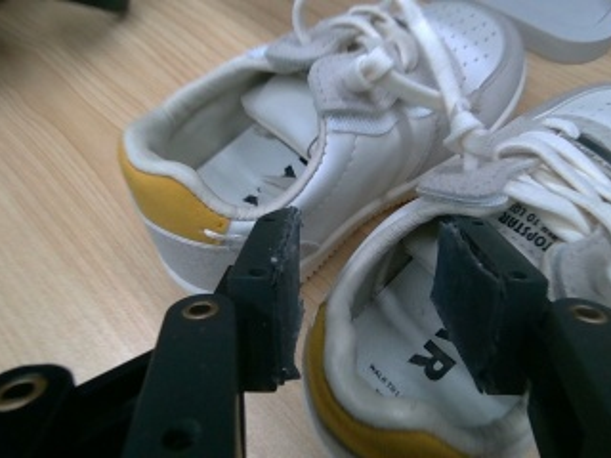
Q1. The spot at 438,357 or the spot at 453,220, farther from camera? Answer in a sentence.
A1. It would be the spot at 438,357.

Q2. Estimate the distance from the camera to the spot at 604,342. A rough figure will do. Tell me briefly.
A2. Depth: 6cm.

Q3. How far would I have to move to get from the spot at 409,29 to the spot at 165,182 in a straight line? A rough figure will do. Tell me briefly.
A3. Close to 7cm.

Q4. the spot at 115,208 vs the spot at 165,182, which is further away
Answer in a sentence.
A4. The spot at 115,208, it's more distant.

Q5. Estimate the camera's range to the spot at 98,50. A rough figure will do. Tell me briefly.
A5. Maybe 23cm.

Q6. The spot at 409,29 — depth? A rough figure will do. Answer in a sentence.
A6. That's 11cm.

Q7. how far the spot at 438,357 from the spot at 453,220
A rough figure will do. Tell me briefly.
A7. Approximately 4cm.

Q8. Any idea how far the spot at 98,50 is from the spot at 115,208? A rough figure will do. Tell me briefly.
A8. 10cm or so.

